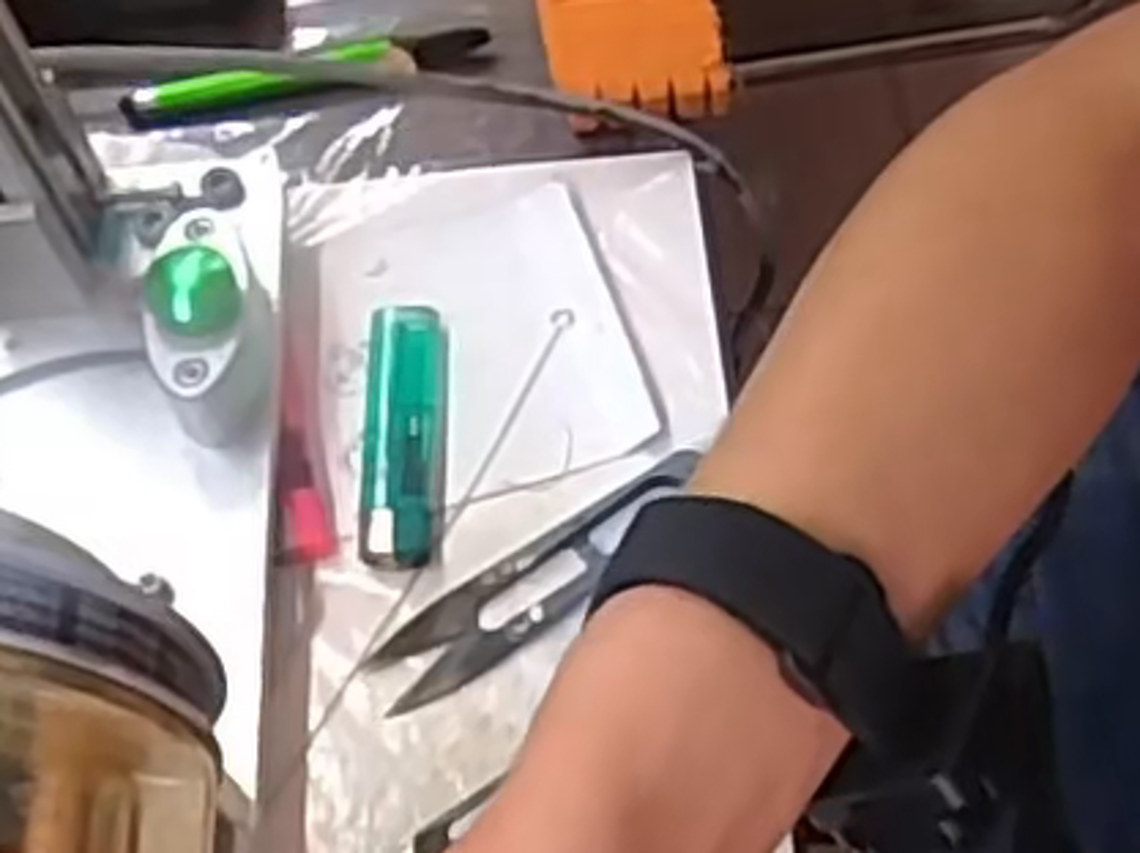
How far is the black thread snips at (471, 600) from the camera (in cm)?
42.3
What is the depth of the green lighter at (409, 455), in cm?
44.4
